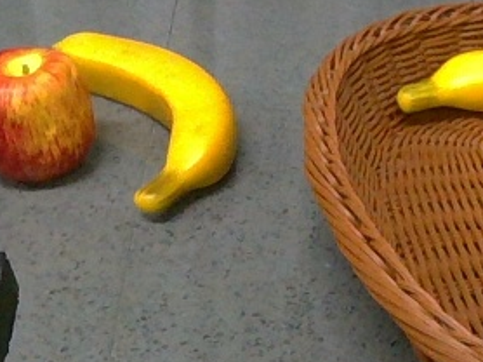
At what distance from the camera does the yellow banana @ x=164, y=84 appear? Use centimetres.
The range from the camera to the yellow banana @ x=164, y=84 is 41.4 cm.
